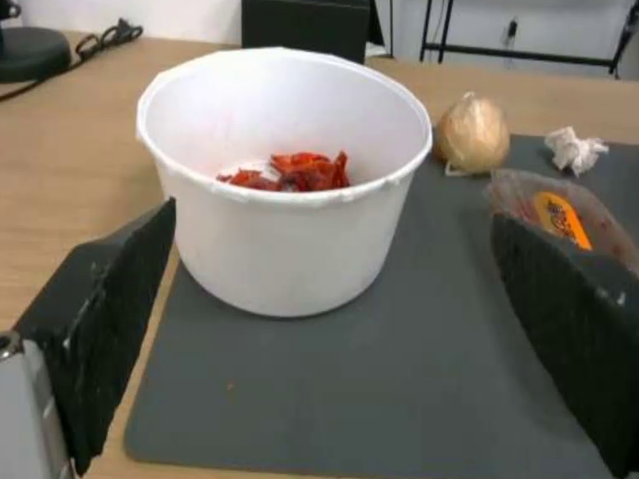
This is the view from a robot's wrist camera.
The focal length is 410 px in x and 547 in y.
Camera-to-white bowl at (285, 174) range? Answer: 0.398 metres
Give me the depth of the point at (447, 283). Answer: 0.338 metres
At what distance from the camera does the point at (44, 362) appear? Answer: 0.071 metres
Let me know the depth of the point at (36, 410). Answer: 0.064 metres
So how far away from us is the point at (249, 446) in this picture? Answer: 0.229 metres
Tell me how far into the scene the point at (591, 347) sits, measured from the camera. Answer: 0.088 metres
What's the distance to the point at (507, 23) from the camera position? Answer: 2.961 metres
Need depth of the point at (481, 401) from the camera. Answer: 0.264 metres
